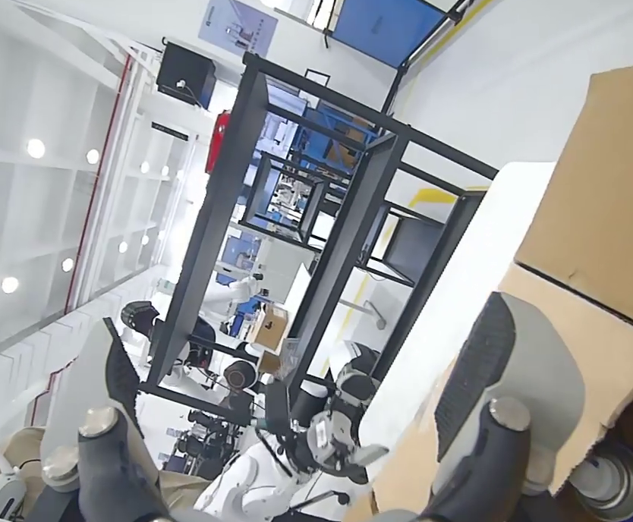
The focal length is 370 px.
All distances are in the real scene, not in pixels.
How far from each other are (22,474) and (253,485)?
2.268 feet

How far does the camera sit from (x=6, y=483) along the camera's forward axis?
763 millimetres

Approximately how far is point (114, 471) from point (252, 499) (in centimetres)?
56.0

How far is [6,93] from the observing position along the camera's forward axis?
362.6 cm

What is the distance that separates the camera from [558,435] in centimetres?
6.9

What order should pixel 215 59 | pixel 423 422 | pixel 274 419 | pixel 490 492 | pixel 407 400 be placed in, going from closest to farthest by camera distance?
pixel 490 492 → pixel 423 422 → pixel 274 419 → pixel 407 400 → pixel 215 59

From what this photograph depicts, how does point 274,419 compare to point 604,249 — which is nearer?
point 604,249

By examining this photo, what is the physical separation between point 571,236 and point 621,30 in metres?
1.742

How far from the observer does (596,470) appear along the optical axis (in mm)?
192

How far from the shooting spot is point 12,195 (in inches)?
159.56

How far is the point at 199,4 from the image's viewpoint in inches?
107.17

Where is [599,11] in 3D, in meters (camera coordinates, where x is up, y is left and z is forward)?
(1.063, -1.206, 1.501)

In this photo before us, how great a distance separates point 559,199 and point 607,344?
0.301ft

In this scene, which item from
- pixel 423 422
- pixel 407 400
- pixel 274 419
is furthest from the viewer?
pixel 407 400

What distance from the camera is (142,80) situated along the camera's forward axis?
4.829 metres

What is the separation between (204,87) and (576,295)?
3106 mm

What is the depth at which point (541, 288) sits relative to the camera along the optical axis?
0.219 meters

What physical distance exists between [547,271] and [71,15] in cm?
388.2

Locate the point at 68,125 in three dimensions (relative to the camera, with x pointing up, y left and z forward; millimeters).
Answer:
(1686, 3103, 4577)

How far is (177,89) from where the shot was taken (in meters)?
2.848

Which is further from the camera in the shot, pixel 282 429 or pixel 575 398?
pixel 282 429

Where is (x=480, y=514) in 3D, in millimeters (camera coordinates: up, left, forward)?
(-42, -27, 59)

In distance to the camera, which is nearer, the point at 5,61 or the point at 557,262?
the point at 557,262
